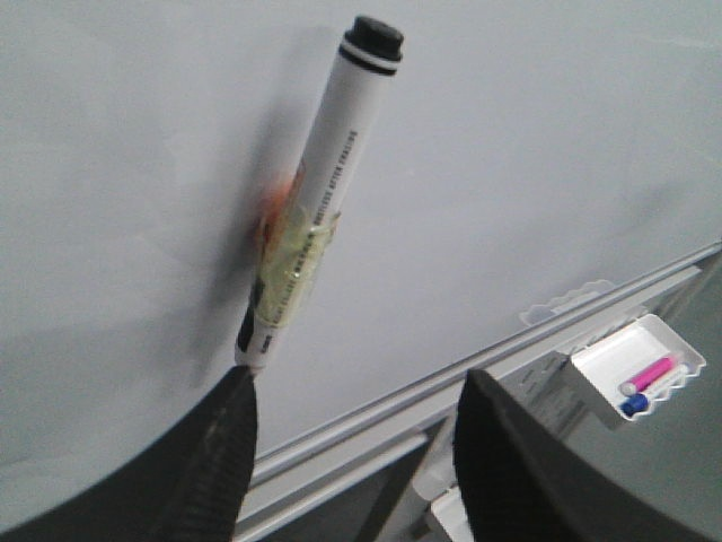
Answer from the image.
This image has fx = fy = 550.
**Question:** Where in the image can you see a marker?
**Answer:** <318, 199>

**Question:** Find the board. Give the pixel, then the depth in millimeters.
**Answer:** <542, 147>, 245 millimeters

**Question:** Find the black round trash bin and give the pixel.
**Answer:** The camera can't see the black round trash bin from here.

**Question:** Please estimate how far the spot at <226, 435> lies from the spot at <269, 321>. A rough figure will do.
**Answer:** Best guess: 90 millimeters.

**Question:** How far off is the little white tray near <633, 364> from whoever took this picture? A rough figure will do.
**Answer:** That's 647 millimeters.

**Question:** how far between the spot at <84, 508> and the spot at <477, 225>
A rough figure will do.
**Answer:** About 215 millimeters.

